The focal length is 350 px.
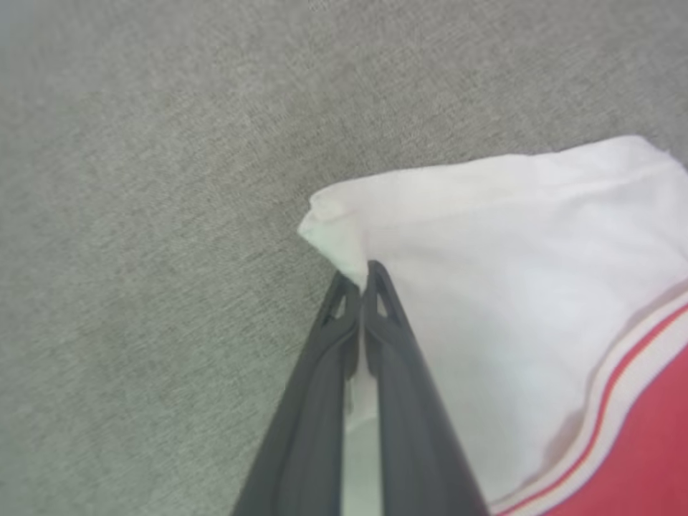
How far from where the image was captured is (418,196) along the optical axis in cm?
12.1

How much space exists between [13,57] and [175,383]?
154mm

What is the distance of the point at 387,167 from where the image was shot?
4.84 inches

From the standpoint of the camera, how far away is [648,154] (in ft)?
0.367

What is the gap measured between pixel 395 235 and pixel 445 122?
45 mm

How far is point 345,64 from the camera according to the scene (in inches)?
4.99

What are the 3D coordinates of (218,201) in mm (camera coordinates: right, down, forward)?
(-45, -21, 130)

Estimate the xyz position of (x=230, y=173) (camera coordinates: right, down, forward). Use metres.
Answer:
(-0.041, -0.031, 0.130)

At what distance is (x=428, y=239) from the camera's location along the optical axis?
0.120m

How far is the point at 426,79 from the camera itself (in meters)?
0.123

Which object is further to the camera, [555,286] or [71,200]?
[71,200]

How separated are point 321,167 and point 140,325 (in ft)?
0.283

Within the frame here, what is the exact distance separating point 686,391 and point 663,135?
92mm

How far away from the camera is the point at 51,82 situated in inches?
5.68

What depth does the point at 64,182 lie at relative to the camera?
139mm

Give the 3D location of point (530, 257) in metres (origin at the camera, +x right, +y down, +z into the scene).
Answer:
(0.064, 0.000, 0.115)

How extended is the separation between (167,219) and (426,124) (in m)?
0.100

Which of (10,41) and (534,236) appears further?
(10,41)

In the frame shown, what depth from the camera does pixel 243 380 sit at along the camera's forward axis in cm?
12.7

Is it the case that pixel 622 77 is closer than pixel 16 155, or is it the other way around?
pixel 622 77

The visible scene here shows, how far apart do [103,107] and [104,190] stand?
3.3cm
